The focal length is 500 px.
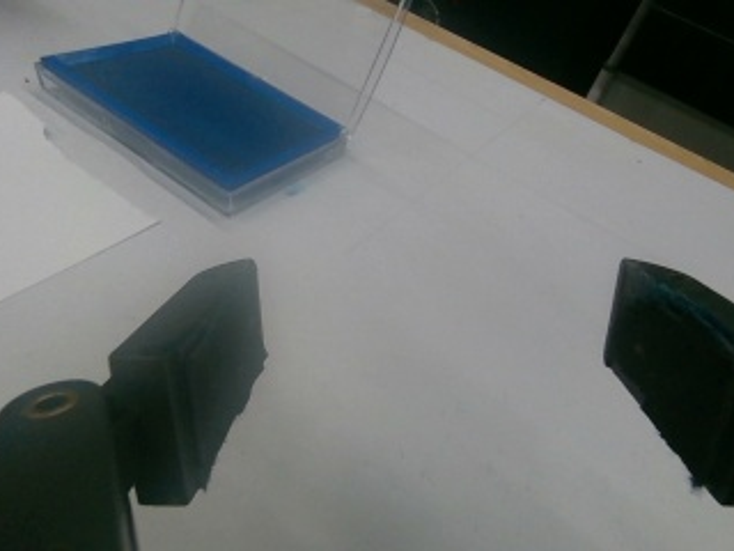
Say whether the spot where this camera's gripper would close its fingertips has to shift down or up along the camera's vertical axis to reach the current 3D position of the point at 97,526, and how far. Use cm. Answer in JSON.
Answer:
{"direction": "down", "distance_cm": 1.6}

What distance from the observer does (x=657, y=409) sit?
0.081 metres

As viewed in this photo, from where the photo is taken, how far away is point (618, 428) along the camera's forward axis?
190 millimetres

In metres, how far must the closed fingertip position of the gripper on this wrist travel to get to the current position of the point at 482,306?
0.117

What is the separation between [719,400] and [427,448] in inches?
4.47

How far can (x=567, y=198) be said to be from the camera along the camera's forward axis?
0.305 meters

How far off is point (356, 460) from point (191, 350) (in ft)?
0.351

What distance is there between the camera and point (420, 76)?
15.19 inches

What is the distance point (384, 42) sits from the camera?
261 mm

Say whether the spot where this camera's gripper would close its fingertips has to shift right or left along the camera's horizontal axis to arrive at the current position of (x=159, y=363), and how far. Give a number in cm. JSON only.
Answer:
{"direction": "left", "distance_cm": 4.1}

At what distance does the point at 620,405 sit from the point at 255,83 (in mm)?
250

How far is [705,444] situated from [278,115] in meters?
0.248

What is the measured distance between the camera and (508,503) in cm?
16.1

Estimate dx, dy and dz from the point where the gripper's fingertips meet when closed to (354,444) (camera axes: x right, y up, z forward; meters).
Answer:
(-0.019, -0.049, 0.054)

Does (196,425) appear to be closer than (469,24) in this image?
Yes

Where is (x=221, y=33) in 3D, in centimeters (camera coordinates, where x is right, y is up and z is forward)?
(-9.3, 15.6, 32.5)

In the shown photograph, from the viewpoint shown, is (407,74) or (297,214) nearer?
(297,214)

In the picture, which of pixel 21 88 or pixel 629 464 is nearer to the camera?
pixel 629 464

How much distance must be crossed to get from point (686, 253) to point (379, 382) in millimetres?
223

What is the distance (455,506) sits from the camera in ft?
0.516

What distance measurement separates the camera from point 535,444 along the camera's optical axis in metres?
0.178

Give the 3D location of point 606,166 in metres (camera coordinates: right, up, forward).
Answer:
(0.172, 0.078, 0.348)

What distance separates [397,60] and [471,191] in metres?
0.169

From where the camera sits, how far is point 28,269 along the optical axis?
188mm

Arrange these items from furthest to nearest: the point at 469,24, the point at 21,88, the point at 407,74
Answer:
the point at 469,24 → the point at 407,74 → the point at 21,88

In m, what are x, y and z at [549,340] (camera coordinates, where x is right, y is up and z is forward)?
(0.081, -0.029, 0.216)

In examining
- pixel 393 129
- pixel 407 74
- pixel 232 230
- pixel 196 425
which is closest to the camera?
pixel 196 425
